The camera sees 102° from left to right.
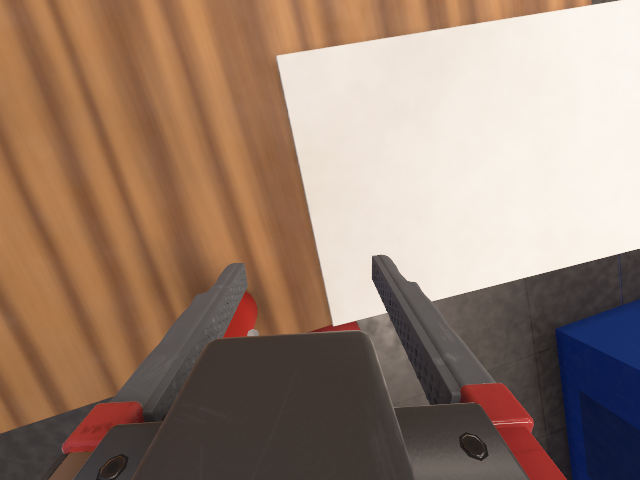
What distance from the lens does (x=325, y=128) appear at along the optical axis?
0.895ft

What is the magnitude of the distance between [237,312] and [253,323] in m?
0.03

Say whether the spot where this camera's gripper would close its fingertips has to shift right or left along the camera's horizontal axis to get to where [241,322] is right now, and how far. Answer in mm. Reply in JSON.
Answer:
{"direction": "left", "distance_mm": 63}

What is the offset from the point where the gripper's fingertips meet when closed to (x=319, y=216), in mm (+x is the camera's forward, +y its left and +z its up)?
(120, -6, 46)

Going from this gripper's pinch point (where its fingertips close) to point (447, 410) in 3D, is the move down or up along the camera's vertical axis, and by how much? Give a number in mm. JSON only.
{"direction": "down", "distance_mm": 17}

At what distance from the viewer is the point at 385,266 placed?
0.482ft

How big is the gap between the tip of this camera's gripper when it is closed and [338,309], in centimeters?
15.7

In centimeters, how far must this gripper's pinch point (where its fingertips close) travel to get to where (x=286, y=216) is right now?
13.2

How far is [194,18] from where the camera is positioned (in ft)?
0.81

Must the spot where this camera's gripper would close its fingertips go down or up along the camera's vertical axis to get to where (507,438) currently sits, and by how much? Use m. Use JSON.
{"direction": "down", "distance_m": 0.026}

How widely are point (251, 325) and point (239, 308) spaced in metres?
0.02

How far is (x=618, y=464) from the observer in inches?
45.30

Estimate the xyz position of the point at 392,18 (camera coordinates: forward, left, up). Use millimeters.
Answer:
(268, -75, 230)

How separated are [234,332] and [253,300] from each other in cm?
8.1

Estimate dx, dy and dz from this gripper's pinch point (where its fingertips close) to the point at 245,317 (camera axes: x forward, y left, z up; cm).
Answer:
(7.7, 6.3, -5.3)

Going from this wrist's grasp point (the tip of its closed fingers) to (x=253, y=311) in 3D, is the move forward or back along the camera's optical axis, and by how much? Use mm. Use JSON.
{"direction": "forward", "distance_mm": 106}

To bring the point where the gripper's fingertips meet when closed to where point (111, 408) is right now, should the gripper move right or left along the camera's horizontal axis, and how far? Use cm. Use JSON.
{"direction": "left", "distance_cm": 4.8}

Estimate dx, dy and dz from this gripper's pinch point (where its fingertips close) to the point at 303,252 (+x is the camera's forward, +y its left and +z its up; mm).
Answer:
(129, 12, 6)

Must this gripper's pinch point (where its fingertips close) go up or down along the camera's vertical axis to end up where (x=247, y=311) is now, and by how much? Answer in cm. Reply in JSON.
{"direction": "down", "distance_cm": 5.1}

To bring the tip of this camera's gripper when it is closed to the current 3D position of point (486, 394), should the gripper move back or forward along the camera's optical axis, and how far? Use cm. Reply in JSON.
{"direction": "back", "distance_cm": 10.0}
